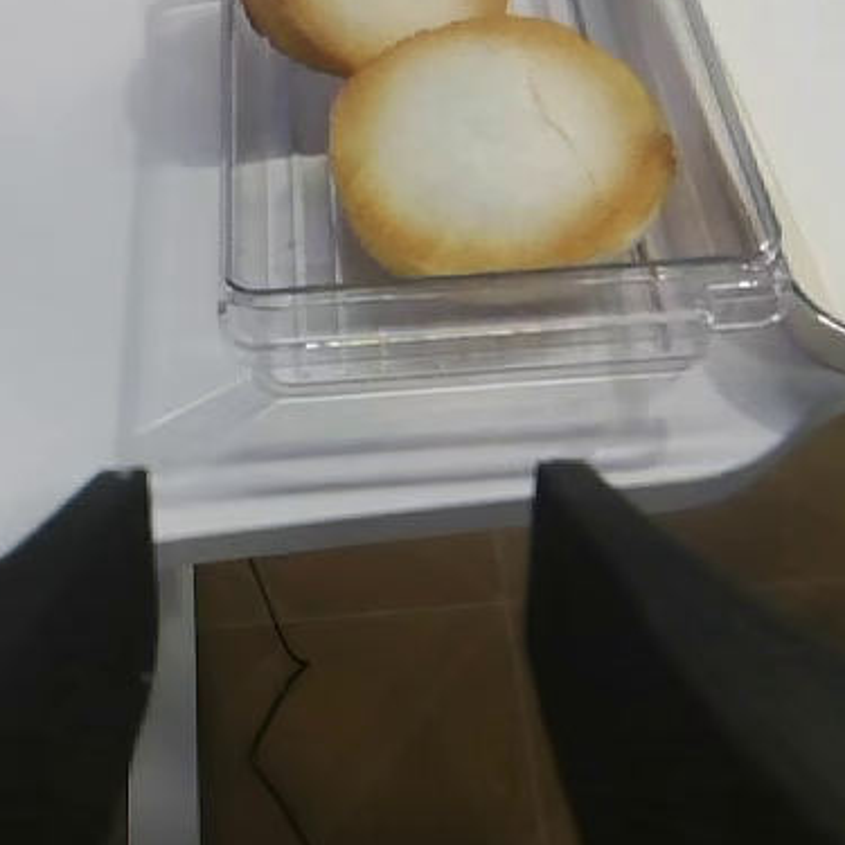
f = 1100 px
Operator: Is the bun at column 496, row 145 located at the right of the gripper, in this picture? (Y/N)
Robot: Y
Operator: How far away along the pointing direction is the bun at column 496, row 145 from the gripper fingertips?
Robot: 20.0 cm
